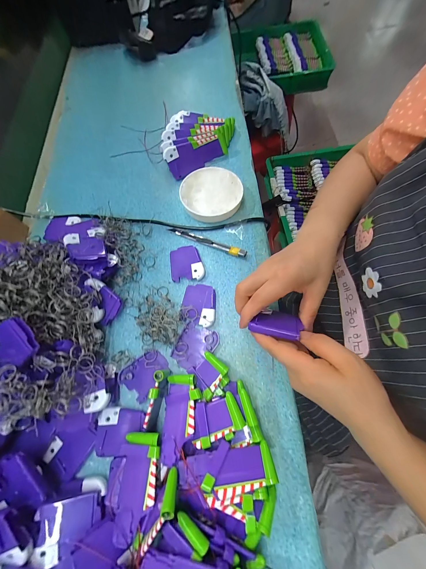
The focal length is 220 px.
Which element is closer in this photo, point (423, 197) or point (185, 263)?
point (423, 197)

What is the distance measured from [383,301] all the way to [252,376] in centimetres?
17.7

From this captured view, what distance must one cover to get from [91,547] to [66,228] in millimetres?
415

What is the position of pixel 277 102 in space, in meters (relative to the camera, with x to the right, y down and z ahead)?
(0.215, -0.605, 0.735)

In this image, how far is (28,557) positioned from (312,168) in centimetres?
96.8

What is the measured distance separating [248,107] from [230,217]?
0.572m

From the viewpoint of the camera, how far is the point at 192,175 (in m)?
0.389

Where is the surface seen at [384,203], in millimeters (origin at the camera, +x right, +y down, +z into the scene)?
(190, -89, 244)

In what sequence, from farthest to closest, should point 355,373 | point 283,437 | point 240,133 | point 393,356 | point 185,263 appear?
1. point 240,133
2. point 185,263
3. point 283,437
4. point 393,356
5. point 355,373

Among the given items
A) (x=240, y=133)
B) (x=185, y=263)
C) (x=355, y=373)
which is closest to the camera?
(x=355, y=373)

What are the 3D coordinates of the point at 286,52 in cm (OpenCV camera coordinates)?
(31.4, -99.5, 94.6)

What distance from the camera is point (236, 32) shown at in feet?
2.840

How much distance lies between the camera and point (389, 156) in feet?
0.900

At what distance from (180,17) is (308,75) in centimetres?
55.5

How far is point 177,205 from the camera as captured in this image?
396mm

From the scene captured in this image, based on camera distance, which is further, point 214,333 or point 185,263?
point 185,263

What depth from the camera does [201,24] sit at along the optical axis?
0.573 meters

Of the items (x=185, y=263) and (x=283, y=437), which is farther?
(x=185, y=263)

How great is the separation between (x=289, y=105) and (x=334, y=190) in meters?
1.051

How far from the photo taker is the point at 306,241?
0.271m

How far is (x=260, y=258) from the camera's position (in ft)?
1.171

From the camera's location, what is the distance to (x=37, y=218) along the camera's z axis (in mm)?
396

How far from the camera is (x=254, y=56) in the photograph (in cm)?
103.2
